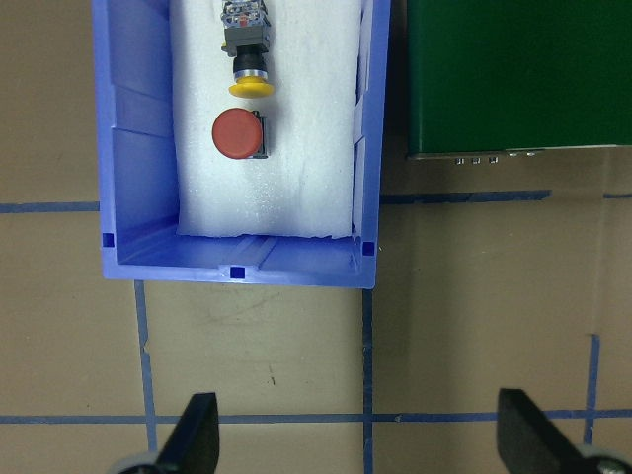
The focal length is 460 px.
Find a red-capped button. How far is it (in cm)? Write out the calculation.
Position in the image: (238, 132)
Endpoints: (212, 133), (262, 133)
Span in pixels = 262 - 212 = 50 px
True span ≈ 3.7 cm
Distance from the camera = focal length × true span / span in pixels = 460 × 3.7 / 50 = 34.0 cm
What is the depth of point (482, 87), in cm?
37.5
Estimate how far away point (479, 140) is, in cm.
38.0
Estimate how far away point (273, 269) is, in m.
0.340
